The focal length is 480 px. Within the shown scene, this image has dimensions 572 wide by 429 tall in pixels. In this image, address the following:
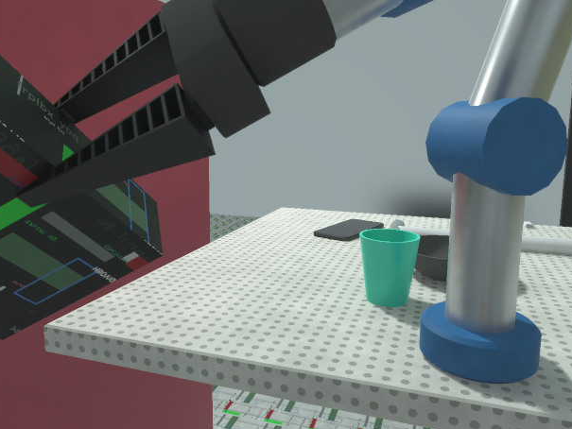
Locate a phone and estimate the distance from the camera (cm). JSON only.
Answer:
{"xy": [347, 230], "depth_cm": 89.3}

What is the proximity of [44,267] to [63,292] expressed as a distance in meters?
0.03

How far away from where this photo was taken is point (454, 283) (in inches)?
16.20

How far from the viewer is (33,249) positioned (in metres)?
0.33

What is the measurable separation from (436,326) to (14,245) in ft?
1.09

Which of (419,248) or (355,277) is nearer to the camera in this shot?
(355,277)

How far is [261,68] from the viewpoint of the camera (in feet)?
0.92

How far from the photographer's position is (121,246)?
1.160 ft

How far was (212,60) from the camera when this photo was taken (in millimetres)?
251

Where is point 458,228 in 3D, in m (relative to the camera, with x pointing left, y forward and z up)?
(-0.145, 0.402, -0.011)

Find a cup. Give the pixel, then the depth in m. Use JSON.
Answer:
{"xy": [389, 265], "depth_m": 0.530}

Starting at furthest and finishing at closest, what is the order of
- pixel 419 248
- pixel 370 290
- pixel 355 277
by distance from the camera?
pixel 419 248 > pixel 355 277 > pixel 370 290

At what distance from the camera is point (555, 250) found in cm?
76.5

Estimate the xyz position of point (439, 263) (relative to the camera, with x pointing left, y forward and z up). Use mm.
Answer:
(-191, 598, -60)

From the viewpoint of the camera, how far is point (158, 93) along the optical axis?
0.99 metres

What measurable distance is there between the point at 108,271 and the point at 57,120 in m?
0.12

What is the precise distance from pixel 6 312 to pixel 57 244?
0.09 meters

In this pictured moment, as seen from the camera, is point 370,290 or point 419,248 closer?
point 370,290

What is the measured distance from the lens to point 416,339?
1.529ft
